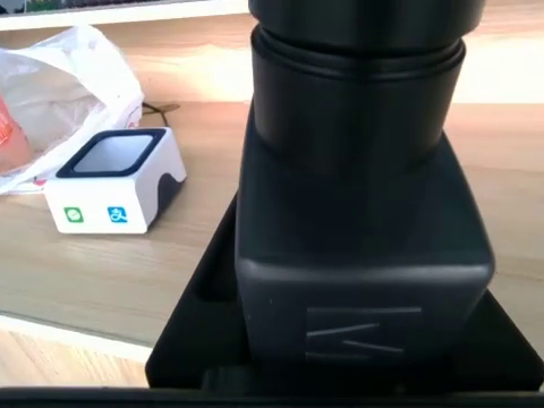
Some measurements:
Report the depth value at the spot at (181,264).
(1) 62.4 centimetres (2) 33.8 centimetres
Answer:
(2) 33.8 centimetres
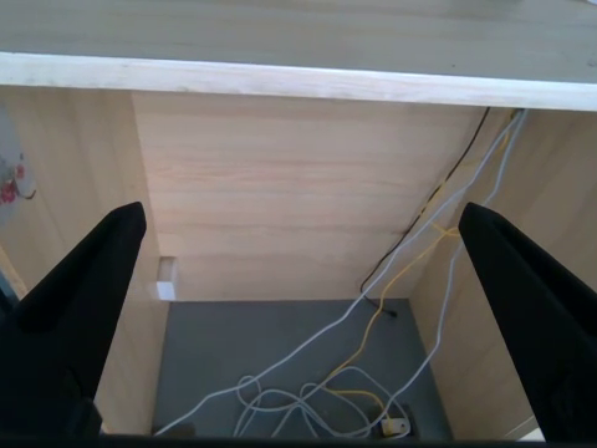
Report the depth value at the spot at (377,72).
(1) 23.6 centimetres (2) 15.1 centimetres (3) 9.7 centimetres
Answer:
(1) 23.6 centimetres
